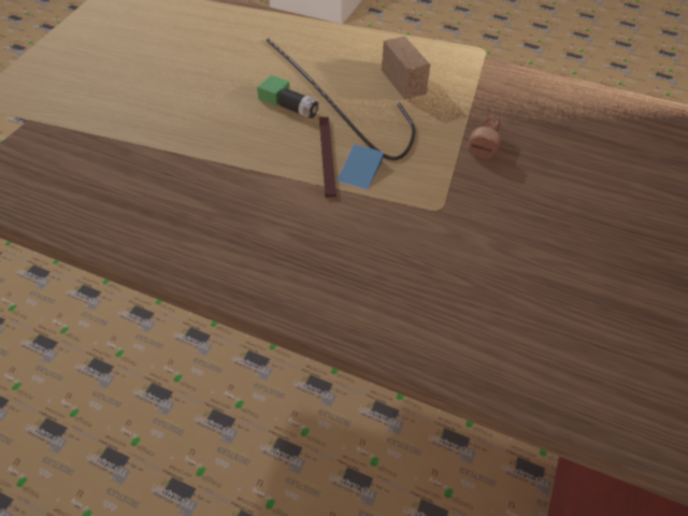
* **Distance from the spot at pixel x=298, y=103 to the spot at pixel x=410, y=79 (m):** 0.16
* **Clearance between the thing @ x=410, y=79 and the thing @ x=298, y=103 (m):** 0.12
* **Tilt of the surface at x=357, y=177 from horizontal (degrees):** 16
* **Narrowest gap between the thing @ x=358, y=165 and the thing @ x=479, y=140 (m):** 0.11
